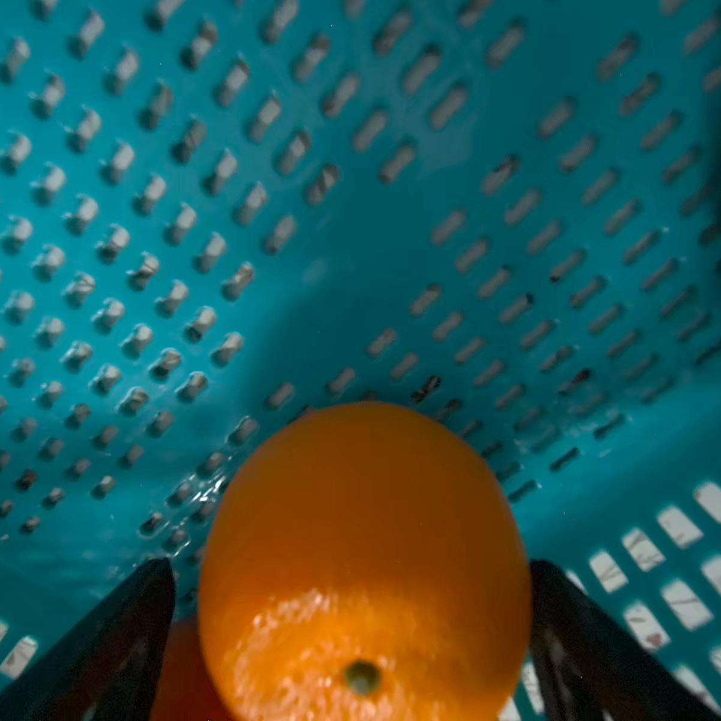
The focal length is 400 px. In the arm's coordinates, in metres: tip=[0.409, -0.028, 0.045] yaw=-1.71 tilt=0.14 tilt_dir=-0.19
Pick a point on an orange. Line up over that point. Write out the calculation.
Orange: pixel (364, 499)
Spot straight below the gripper: (354, 584)
Error right in the picture ≈ 0.002 m
Error up in the picture ≈ 0.029 m
Picture right, in the arm's axes = (cos(yaw), sin(yaw)) = (cos(-1.71), sin(-1.71)) = (-0.139, -0.990)
Picture up, in the arm's axes = (-sin(yaw), cos(yaw)) = (0.990, -0.139)
Move = error right * picture right + error up * picture up = 0.002 * (-0.139, -0.990) + 0.029 * (0.990, -0.139) = (0.028, -0.006) m
New position = tip + move = (0.409, -0.028) + (0.028, -0.006) = (0.437, -0.034) m
Distance to move = sqrt(0.028^2 + (-0.006)^2) = 0.029 m
Lined up to begin with (within 0.02 m)? 0.029 >= 0.02, so no
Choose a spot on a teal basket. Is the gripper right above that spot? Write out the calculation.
Teal basket: pixel (105, 249)
Spot straight below the gripper: (354, 584)
Error right in the picture ≈ -0.061 m
Error up in the picture ≈ 0.069 m
Picture right, in the arm's axes = (cos(yaw), sin(yaw)) = (cos(-1.71), sin(-1.71)) = (-0.139, -0.990)
Picture up, in the arm's axes = (-sin(yaw), cos(yaw)) = (0.990, -0.139)
Move = error right * picture right + error up * picture up = -0.061 * (-0.139, -0.990) + 0.069 * (0.990, -0.139) = (0.077, 0.051) m
New position = tip + move = (0.409, -0.028) + (0.077, 0.051) = (0.486, 0.023) m
Distance to move = sqrt(0.077^2 + 0.051^2) = 0.092 m
Lined up (within 0.02 m)? 0.092 >= 0.02, so no
